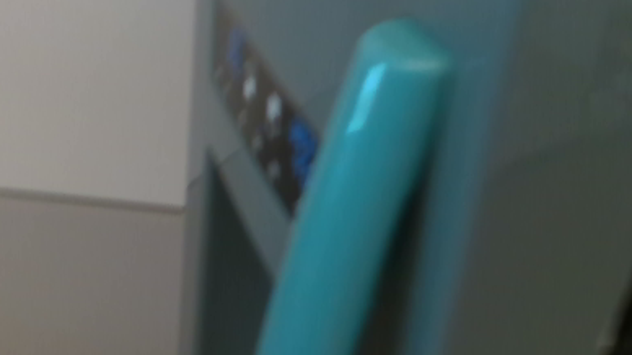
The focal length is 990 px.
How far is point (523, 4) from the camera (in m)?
0.152
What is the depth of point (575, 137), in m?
0.168
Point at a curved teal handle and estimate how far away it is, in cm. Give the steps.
Location: (367, 166)
Endpoints: (284, 260), (372, 290)
Span in pixels = √((372 − 284)² + (290 − 260)²) = 93 px
Real span ≈ 1.8 cm
Depth = focal length × real span / span in pixels = 990 × 1.8 / 93 = 19.2 cm
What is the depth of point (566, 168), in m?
0.171
